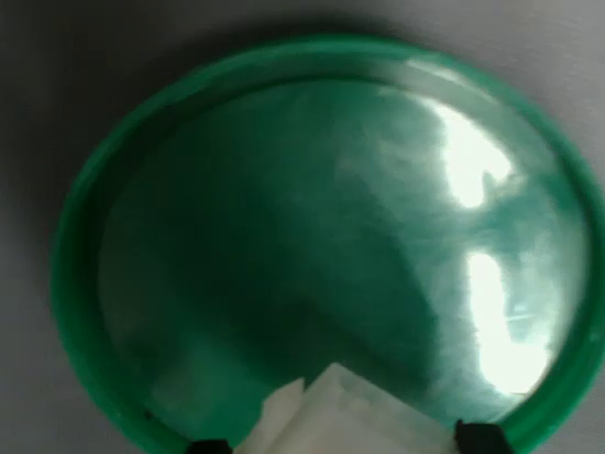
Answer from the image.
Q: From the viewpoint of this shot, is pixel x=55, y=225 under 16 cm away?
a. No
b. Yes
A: b. Yes
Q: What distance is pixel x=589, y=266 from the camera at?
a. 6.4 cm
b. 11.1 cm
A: b. 11.1 cm
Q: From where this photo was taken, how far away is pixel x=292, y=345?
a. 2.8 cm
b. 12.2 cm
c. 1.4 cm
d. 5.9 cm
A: b. 12.2 cm
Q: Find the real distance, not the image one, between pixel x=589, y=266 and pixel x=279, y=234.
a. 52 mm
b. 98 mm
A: a. 52 mm
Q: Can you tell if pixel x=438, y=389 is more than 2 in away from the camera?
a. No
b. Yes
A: b. Yes
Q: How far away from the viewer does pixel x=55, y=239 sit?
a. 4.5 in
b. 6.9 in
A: a. 4.5 in
